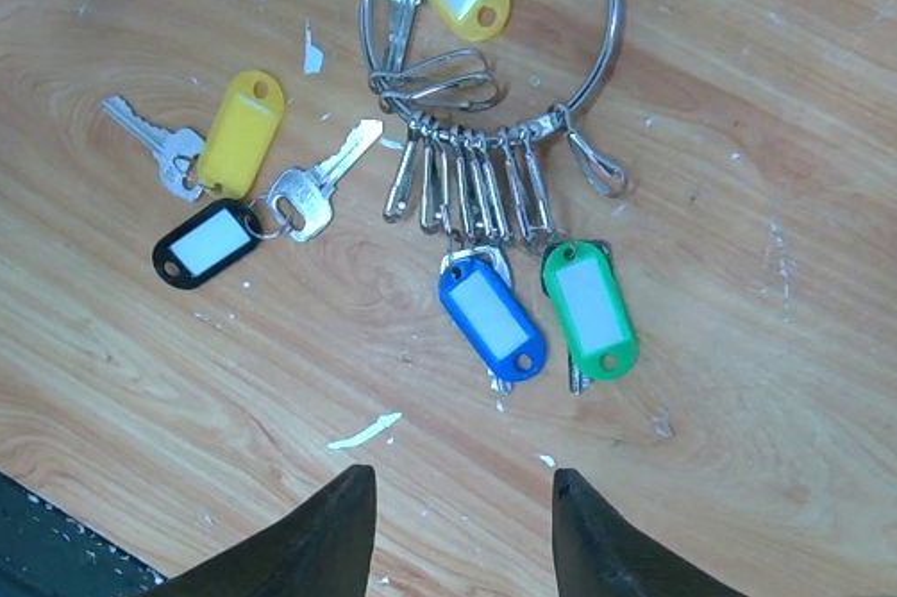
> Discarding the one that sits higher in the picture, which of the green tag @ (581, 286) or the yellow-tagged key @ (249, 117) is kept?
the green tag
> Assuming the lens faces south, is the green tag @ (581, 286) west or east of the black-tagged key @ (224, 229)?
west
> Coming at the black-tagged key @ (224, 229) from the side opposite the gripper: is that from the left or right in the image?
left
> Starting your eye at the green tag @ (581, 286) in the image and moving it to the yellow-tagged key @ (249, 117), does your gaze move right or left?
left
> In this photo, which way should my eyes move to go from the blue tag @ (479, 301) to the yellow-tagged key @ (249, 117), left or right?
left
